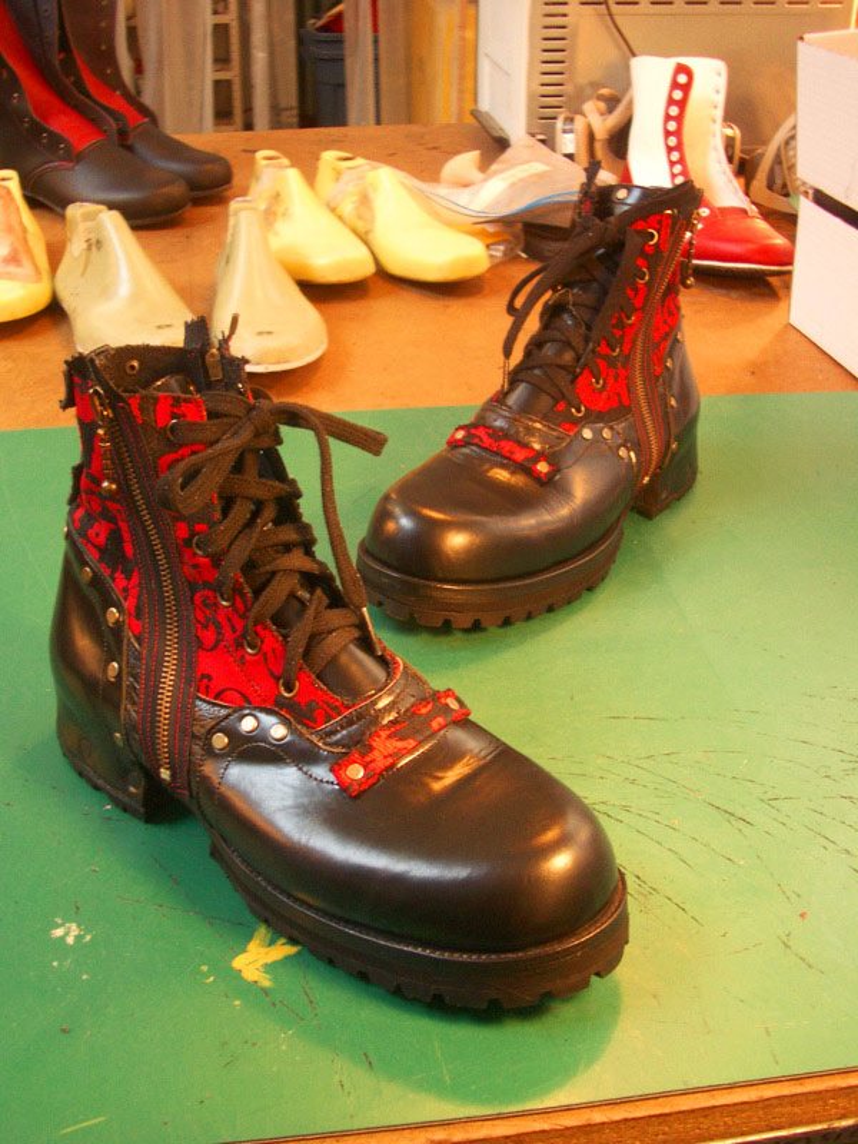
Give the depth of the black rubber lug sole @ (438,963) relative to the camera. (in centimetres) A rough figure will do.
83 centimetres
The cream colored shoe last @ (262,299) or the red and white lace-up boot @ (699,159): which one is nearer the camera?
the cream colored shoe last
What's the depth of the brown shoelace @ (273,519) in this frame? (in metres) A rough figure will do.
0.91 metres
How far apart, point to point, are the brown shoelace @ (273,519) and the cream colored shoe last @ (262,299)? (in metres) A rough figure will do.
0.51 metres
